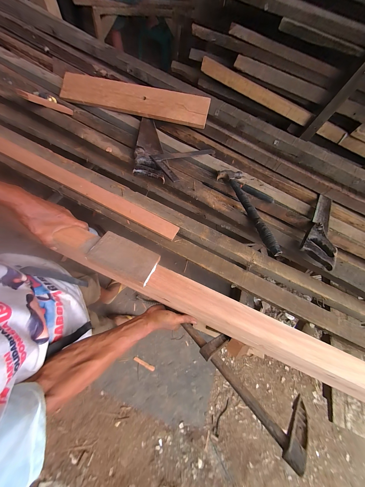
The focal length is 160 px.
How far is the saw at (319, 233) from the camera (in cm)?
50.9
